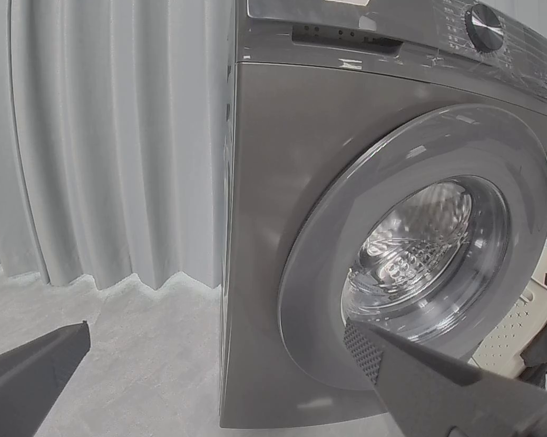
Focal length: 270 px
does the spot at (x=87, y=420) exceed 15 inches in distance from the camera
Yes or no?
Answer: Yes
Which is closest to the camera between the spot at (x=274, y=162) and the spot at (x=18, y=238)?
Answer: spot at (x=274, y=162)
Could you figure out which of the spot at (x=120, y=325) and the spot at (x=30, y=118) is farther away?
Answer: spot at (x=120, y=325)
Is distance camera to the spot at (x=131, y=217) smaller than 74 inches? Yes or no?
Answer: Yes
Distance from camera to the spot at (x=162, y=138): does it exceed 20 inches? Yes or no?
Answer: Yes
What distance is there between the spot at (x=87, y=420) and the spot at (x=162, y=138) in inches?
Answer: 30.9
